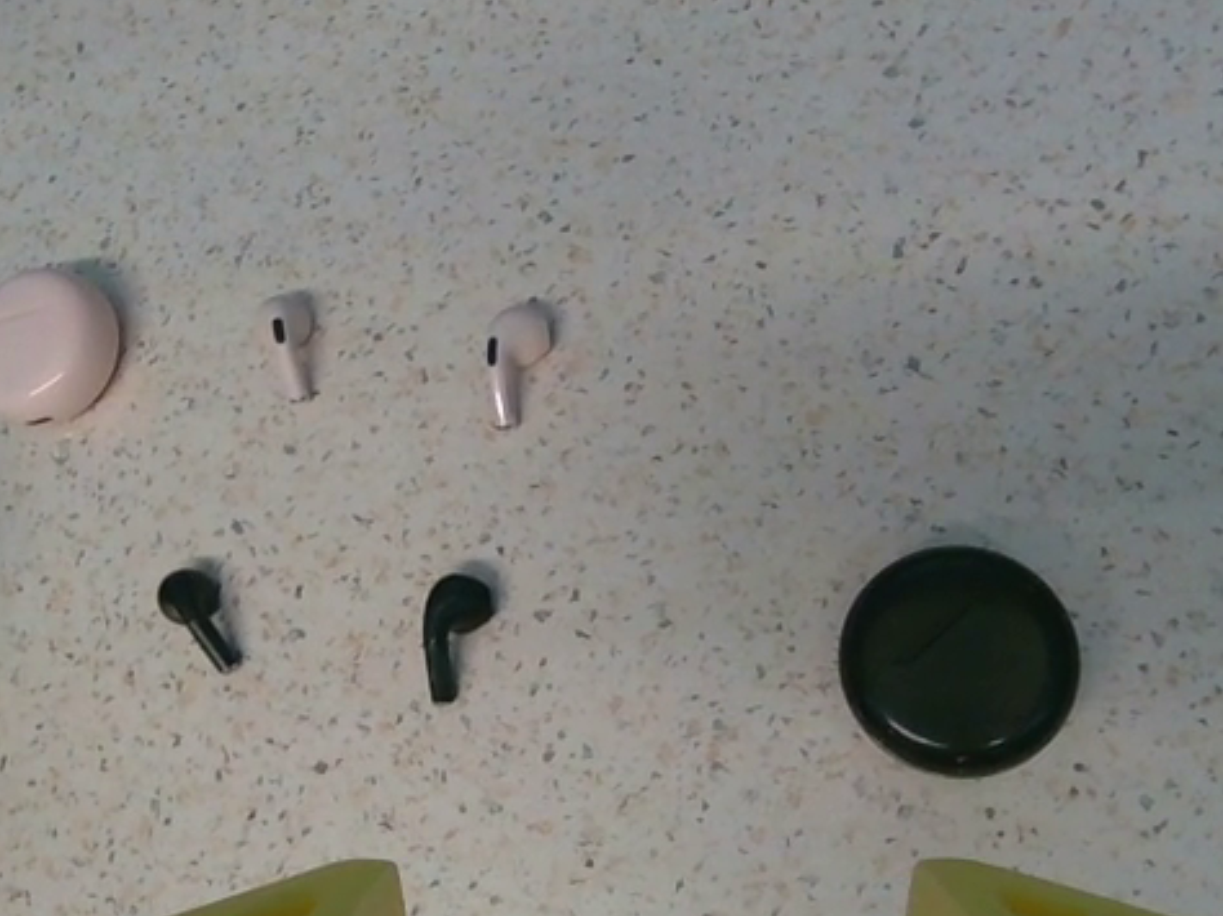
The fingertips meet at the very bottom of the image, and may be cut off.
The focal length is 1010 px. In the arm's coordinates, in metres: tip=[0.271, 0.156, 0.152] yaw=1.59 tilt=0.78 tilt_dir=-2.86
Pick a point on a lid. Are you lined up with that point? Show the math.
Lid: at (958, 641)
Going straight down, the gripper lands at: (815, 868)
Offset right in the picture ≈ 0.034 m
Offset up in the picture ≈ 0.045 m
Picture right, in the arm's axes = (cos(yaw), sin(yaw)) = (cos(1.59), sin(1.59)) = (-0.019, 1.000)
Picture up, in the arm's axes = (-sin(yaw), cos(yaw)) = (-1.000, -0.019)
Move = offset right × picture right + offset up × picture up = 0.034 × (-0.019, 1.000) + 0.045 × (-1.000, -0.019) = (-0.046, 0.033) m
Goal = tip + move = (0.271, 0.156) + (-0.046, 0.033) = (0.225, 0.189) m
Length of the move = √((-0.046)² + 0.033²) = 0.057 m
Lined up (within 0.02 m)? 0.057 ≥ 0.02, so no
